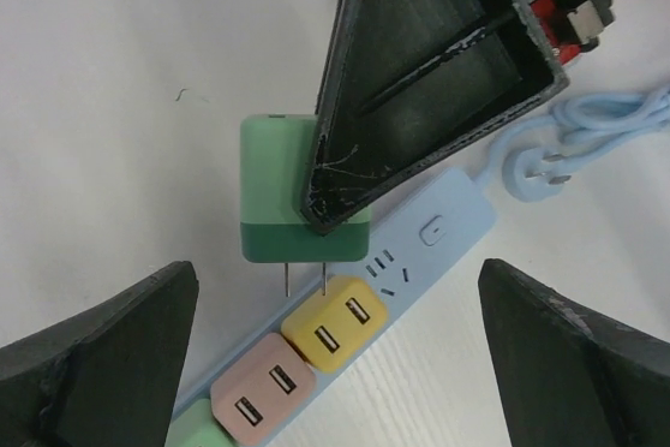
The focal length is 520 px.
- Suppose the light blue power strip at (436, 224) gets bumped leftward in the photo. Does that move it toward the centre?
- Yes.
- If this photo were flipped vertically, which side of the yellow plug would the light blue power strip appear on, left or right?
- Right.
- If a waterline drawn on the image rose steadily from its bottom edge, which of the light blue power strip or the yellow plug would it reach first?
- The yellow plug.
